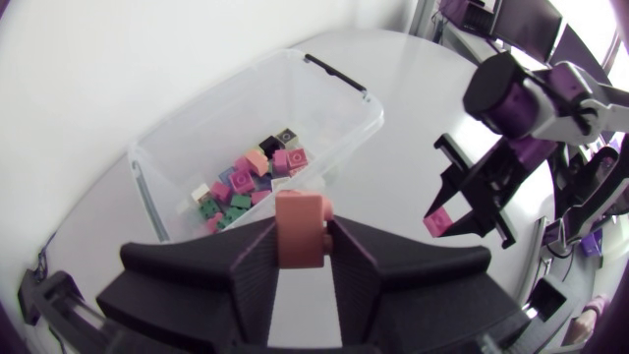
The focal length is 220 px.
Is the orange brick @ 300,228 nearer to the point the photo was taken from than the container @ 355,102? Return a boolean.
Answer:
true
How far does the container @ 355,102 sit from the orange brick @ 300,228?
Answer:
22.6 centimeters
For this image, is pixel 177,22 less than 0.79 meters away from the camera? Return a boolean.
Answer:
true
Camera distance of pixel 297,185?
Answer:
20.8 centimeters
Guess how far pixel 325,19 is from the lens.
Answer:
67.1 centimeters
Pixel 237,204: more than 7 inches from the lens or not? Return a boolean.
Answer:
true
